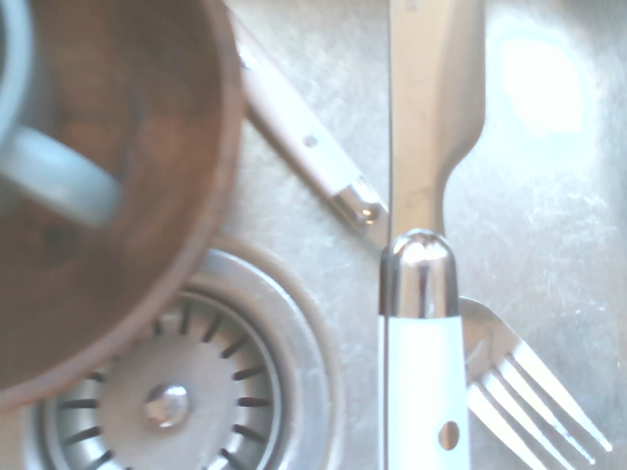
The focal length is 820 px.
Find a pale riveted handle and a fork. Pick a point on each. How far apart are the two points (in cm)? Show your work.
Pale riveted handle: at (298, 132), depth: about 27.4 cm
Fork: at (529, 387), depth: about 26.7 cm
Offset across the image: about 11.1 cm
Depth offset = 27.4 - 26.7 = 0.7 cm
Distance = sqrt(offset across the image^2 + depth offset^2) = sqrt(11.1^2 + 0.7^2) = 11.1 cm
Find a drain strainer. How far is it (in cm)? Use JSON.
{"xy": [170, 403], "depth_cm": 27.5}
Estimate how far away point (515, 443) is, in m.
0.265
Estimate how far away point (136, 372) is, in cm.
27.7
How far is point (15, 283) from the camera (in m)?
0.261
